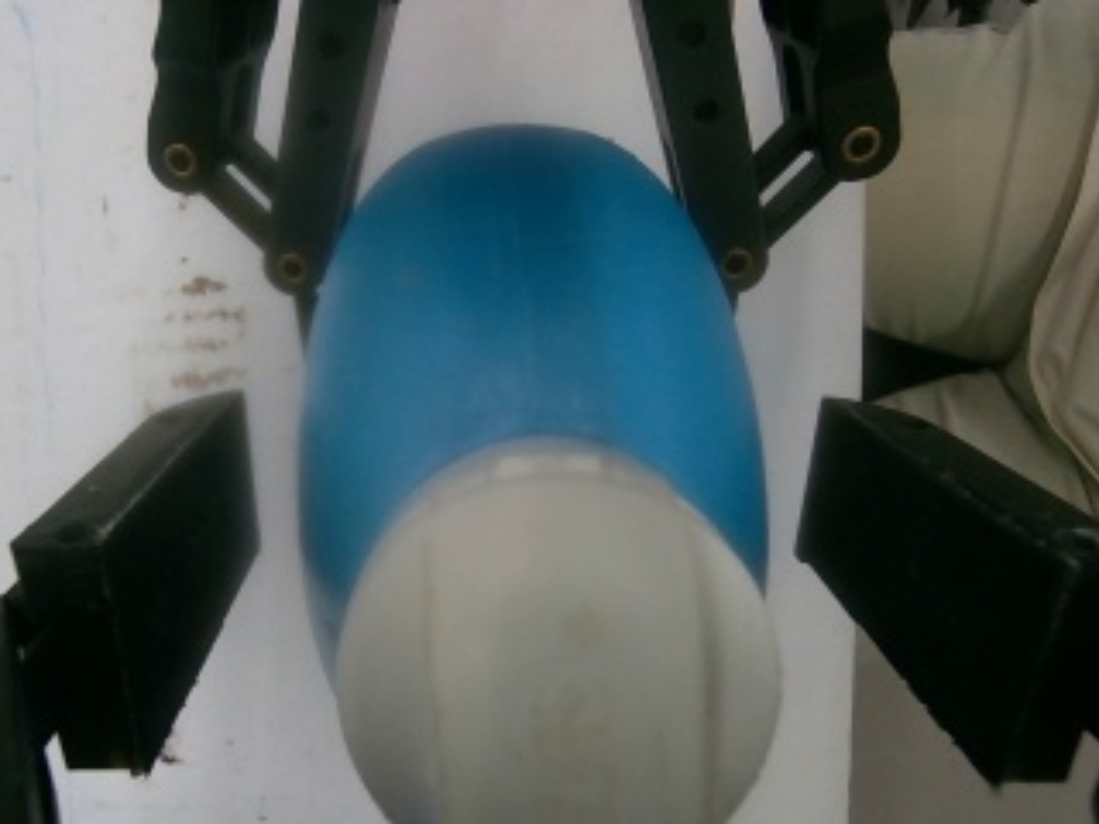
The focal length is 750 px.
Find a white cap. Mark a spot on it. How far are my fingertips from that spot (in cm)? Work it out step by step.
Where the fingertips would meet: pixel (517, 461), depth ≈ 11.4 cm
White cap: pixel (558, 650), depth ≈ 4.2 cm
Forward = object depth - fingertip depth = 4.2 - 11.4 = -7.2 cm
Right of the fingertips ≈ -0.4 cm
Down from the fingertips ≈ 0.6 cm
Total distance = √(forward² + right² + down²) = √((-7.2)² + (-0.4)² + 0.6²) = 7.2 cm
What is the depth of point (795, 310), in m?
0.266
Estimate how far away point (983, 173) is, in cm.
37.2
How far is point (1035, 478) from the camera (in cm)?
38.2
